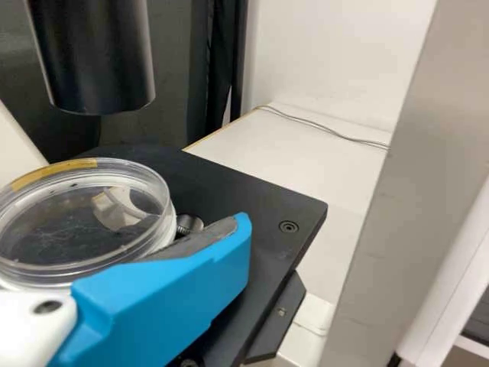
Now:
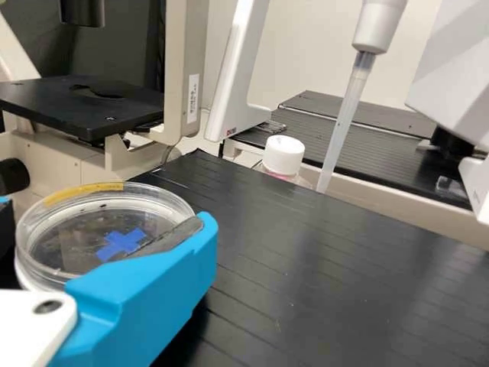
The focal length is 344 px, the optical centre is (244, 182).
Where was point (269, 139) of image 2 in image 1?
out of view
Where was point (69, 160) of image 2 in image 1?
out of view
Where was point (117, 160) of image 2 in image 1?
out of view
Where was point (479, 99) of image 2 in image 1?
out of view
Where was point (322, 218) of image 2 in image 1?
out of view
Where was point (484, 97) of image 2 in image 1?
out of view
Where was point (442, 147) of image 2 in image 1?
out of view
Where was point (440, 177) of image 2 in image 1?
out of view
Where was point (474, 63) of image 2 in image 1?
out of view
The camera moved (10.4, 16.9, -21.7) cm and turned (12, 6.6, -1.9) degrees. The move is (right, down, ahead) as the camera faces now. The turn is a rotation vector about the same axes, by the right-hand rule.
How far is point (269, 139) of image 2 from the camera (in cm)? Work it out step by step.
In image 1: out of view, so can't triangulate
Depth by eye ≈ 34.1 cm
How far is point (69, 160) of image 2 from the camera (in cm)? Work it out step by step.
In image 1: out of view, so can't triangulate
Depth by eye ≈ 37.5 cm
